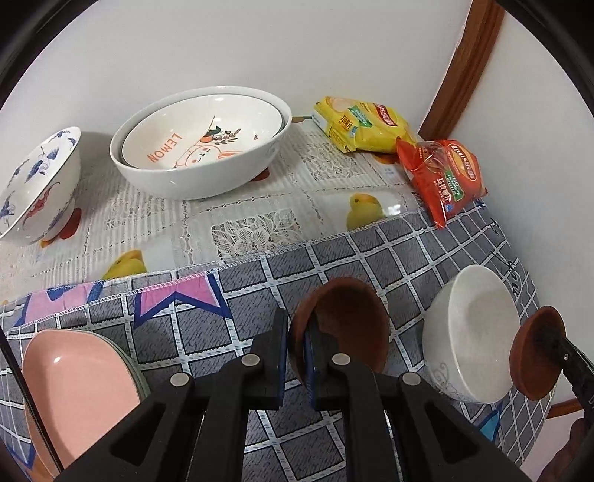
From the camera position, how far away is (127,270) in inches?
6.18

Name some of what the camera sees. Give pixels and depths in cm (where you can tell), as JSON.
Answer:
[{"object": "blue-patterned bowl", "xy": [37, 185]}, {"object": "small brown bowl", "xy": [345, 322], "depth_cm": 13.2}, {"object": "red chip bag", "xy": [441, 174], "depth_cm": 22.4}, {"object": "pink plate", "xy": [77, 393]}, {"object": "yellow chip bag", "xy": [364, 125], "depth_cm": 25.6}]

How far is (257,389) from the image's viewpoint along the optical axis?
2.63 inches

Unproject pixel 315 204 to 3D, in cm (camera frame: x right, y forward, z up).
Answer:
(2.2, 22.4, 5.4)

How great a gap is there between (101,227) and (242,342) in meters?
0.20

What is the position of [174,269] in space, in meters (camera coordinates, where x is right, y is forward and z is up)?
(-0.097, 0.169, -0.009)

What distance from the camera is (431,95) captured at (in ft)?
1.20

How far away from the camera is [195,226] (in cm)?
19.0

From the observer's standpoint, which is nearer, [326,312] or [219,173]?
[326,312]

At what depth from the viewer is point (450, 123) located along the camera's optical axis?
38.9cm

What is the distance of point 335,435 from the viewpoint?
0.13m

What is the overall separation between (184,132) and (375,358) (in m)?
0.32

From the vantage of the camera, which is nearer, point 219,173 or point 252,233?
point 219,173

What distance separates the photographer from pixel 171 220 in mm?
197

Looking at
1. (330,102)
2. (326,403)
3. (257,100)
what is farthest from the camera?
(330,102)

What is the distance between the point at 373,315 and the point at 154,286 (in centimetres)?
16.1

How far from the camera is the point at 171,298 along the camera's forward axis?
158mm

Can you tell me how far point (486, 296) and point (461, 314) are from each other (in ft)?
0.11
